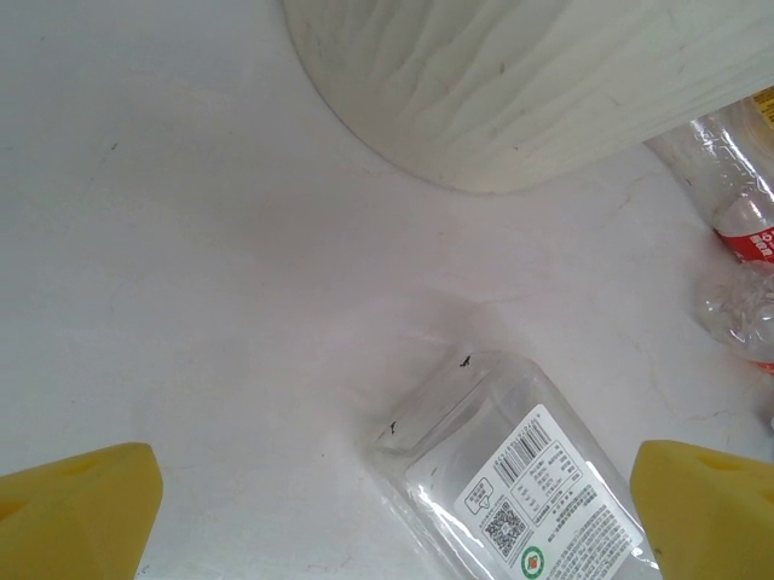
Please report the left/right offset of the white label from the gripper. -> right by 6.3 cm
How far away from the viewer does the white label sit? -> 20.4 cm
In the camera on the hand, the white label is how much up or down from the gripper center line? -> down by 10.0 cm
